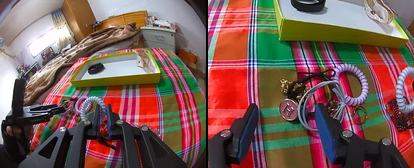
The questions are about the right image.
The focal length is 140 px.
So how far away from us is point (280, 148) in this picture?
around 4.4 in
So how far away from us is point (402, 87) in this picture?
around 5.2 in
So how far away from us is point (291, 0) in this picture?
around 8.0 in
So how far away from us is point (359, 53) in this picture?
around 8.1 in
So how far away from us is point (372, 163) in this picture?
around 2.9 in
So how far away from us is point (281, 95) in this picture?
around 5.3 in
